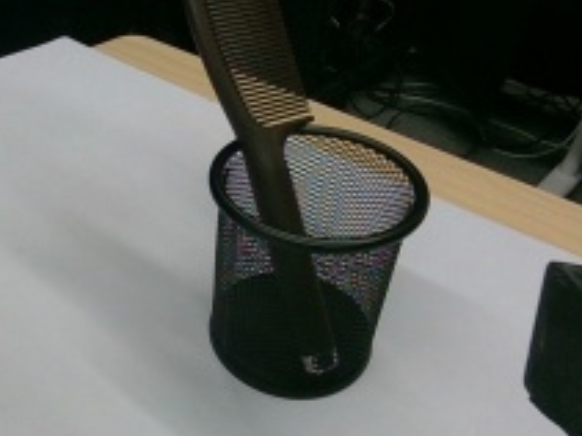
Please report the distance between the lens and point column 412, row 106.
about 1.961 metres

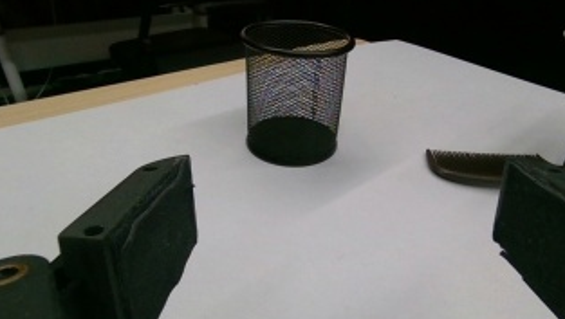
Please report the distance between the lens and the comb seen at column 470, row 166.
about 0.322 metres

